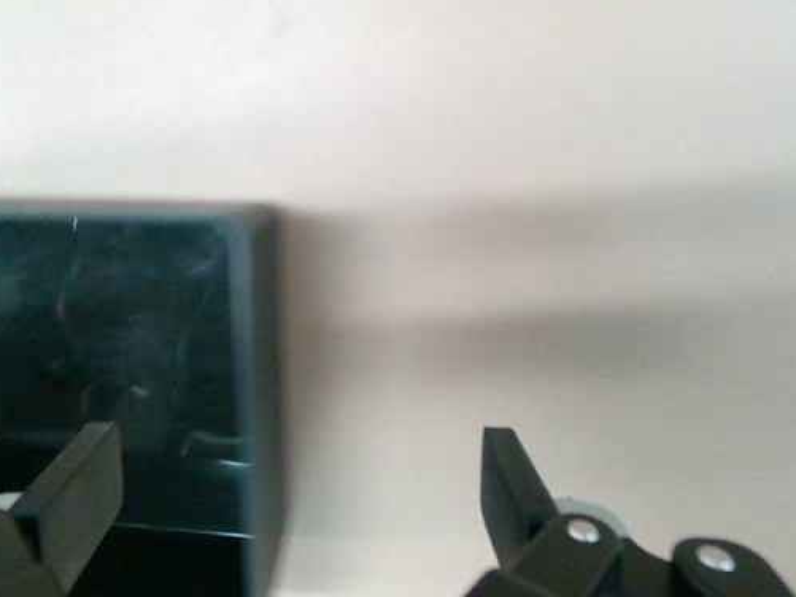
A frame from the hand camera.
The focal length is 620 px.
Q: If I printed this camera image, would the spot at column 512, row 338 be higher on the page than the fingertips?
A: yes
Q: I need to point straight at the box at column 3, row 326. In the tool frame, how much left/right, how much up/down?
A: left by 20.1 cm; down by 3.2 cm
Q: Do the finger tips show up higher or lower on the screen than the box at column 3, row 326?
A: lower
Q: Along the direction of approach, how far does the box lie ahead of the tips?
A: 21.4 cm
